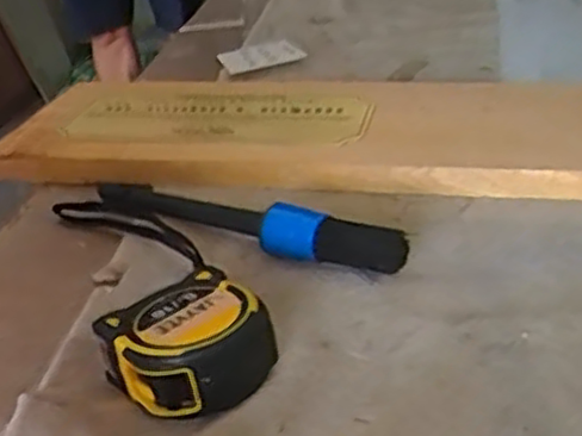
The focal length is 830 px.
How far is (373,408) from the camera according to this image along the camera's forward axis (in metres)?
0.344

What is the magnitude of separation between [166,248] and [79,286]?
53mm

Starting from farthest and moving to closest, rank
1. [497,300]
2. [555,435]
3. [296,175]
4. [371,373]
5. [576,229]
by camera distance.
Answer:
[296,175] > [576,229] > [497,300] > [371,373] > [555,435]

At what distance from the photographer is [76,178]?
0.553 metres

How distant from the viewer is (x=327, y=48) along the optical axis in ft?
2.651

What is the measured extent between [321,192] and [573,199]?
0.508ft

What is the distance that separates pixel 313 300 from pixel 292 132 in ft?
0.561

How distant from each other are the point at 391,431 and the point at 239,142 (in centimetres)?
27.5

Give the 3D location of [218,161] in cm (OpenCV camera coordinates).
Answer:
(-4.8, -3.8, 54.8)

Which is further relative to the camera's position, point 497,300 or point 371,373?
point 497,300

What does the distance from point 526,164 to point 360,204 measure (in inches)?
4.07

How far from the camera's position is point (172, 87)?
0.657 metres

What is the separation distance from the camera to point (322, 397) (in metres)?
0.353

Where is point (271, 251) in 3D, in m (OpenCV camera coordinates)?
(-0.011, 0.019, 0.456)

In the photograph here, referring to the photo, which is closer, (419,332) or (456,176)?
(419,332)

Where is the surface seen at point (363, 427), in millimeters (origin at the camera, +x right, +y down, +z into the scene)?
(29, 85, 337)

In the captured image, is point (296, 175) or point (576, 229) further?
point (296, 175)

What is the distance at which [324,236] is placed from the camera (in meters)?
0.446

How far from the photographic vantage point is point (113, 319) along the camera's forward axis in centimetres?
36.4

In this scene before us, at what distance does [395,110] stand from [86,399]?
1.092 feet

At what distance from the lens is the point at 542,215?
490 millimetres

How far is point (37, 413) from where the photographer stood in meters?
0.346

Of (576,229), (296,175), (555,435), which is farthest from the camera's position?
(296,175)
